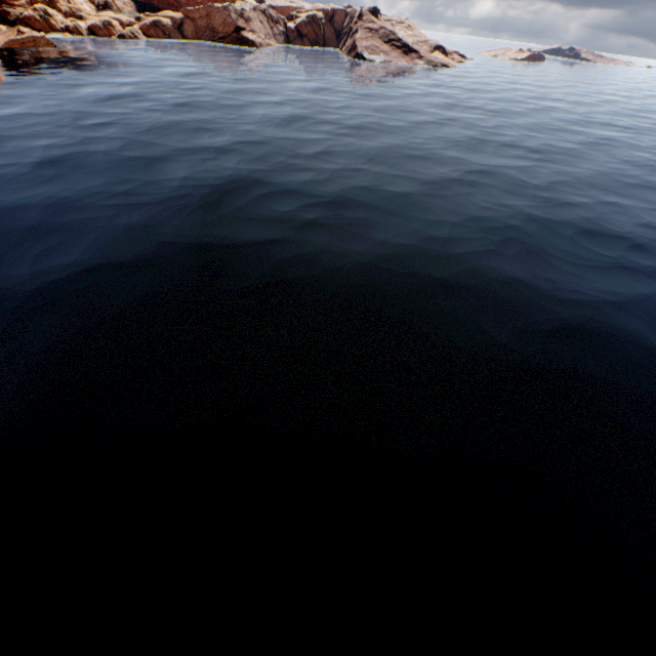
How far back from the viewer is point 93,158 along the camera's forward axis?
23.6 meters

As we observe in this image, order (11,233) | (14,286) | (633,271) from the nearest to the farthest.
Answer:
(14,286) → (11,233) → (633,271)

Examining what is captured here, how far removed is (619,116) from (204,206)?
74.0m

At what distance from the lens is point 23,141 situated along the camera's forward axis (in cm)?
2478

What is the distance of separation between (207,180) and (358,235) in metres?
11.6

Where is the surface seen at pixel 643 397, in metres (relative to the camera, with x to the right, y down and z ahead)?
(11.38, 2.50, 11.84)

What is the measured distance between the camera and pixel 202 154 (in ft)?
85.7

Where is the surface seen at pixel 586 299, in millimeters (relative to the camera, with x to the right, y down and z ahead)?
(12576, -1370, 15938)

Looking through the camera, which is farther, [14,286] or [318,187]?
[318,187]

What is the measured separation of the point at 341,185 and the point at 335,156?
21.1ft

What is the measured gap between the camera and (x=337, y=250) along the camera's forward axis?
17344 mm

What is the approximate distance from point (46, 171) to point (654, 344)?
1372 inches

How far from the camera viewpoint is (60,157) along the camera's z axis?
76.1ft

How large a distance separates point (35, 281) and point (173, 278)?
214 inches

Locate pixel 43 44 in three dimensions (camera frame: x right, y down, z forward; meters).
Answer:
(-49.86, -49.68, 57.50)

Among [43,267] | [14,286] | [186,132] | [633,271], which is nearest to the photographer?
[14,286]

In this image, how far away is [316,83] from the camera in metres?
54.7

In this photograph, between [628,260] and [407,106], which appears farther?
[407,106]

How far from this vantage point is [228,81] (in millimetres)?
49500

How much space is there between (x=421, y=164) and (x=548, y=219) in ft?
38.4

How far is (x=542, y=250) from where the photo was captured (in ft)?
63.1

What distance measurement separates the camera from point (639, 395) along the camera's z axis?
11898mm

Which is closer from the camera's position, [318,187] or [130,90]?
[318,187]
